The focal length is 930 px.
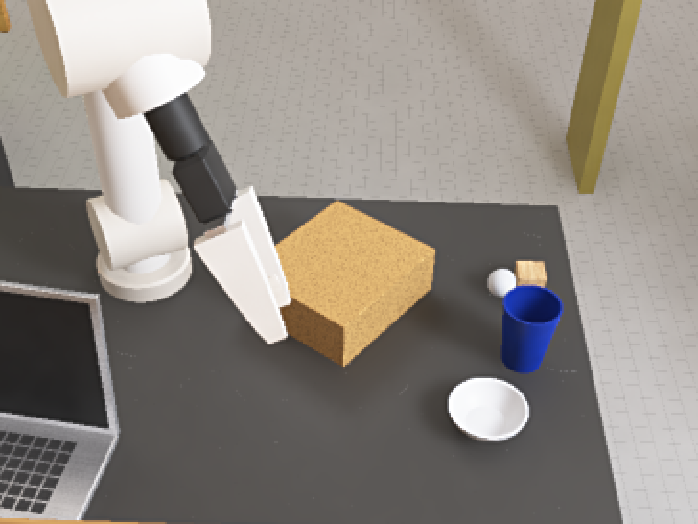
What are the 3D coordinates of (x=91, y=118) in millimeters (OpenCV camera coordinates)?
(-333, -184, 1230)

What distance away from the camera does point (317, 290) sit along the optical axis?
1305 mm

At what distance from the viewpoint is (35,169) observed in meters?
2.709

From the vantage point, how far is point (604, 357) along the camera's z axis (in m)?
2.173

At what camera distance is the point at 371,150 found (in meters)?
2.816

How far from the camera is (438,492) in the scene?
44.83 inches

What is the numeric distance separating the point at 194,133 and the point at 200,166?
2.7 cm

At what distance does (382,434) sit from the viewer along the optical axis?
120.8 centimetres

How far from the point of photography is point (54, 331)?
3.631 feet

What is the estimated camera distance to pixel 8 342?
113.0 cm

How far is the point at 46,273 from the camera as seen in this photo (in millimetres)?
1442

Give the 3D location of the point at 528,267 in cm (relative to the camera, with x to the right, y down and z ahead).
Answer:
(27.2, 1.0, 140.9)

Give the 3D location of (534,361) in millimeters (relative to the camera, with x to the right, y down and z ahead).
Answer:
(258, 139, 1280)

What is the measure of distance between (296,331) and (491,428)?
1.030 ft
